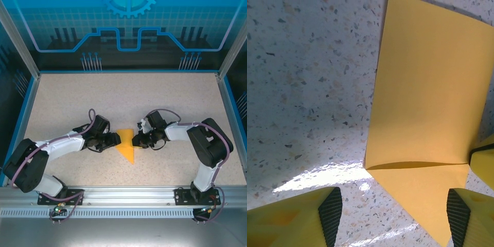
Aiming the end effector at the folded orange-yellow paper sheet at (433, 92) requires, in the camera image, a move up.
Looking down the gripper's axis, the fingertips are behind the folded orange-yellow paper sheet at (433, 92) by 6.6 cm.
